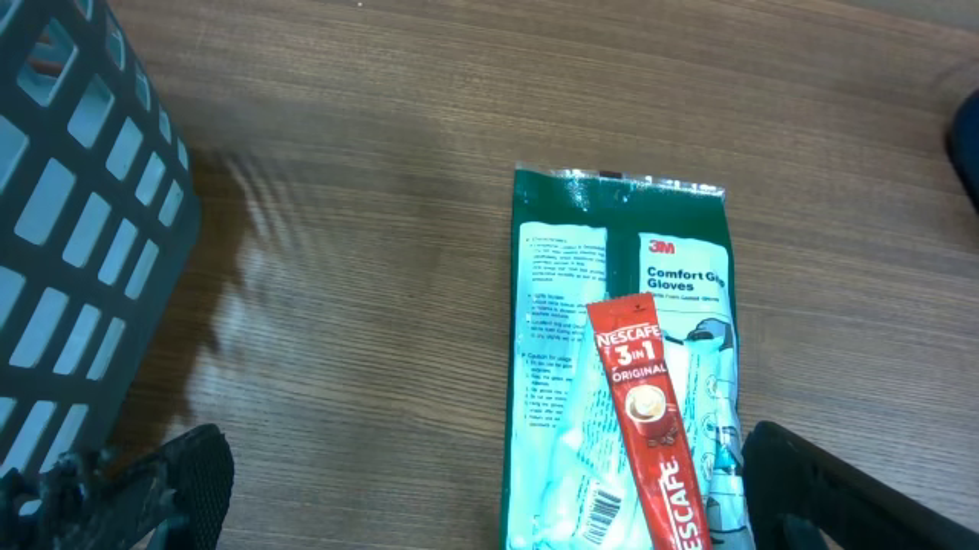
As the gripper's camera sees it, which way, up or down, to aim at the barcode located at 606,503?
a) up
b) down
b)
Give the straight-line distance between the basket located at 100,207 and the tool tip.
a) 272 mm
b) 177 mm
b)
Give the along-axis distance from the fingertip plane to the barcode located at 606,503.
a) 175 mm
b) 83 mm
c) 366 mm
b)
